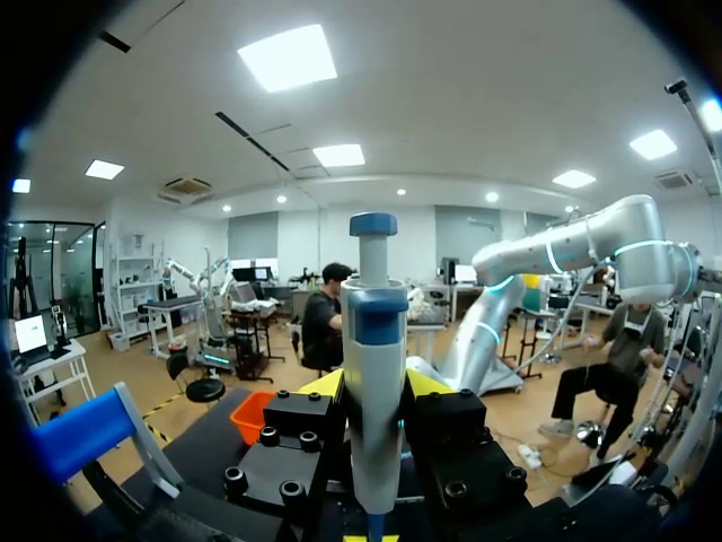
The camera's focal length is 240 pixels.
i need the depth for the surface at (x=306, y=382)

225 cm

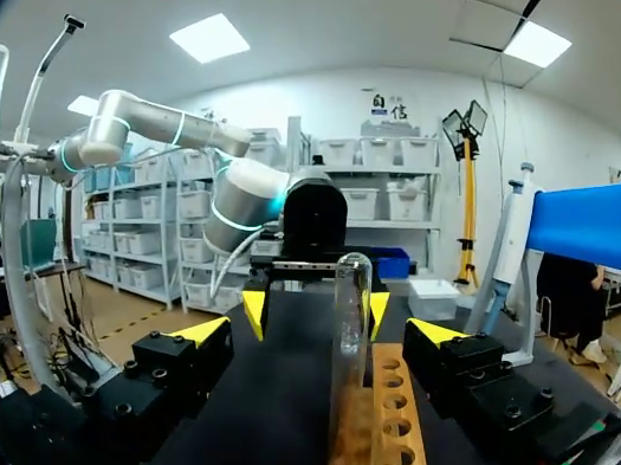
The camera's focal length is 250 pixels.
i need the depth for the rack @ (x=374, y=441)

12 cm

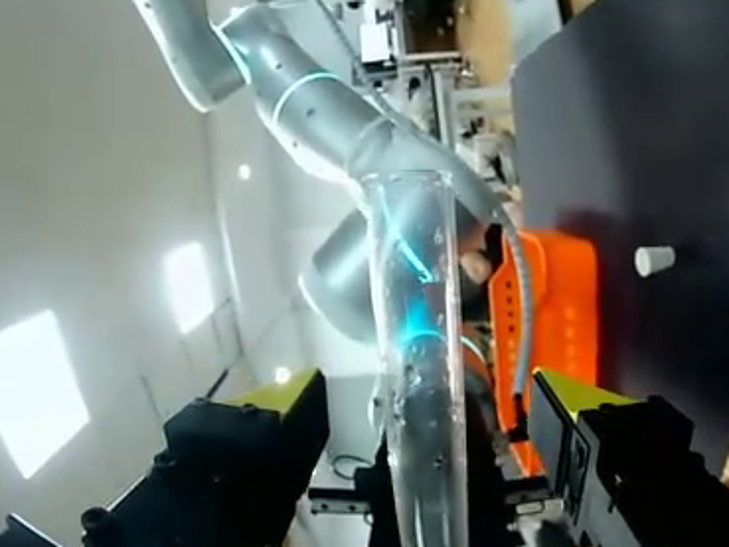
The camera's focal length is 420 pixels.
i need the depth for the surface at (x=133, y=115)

241 cm

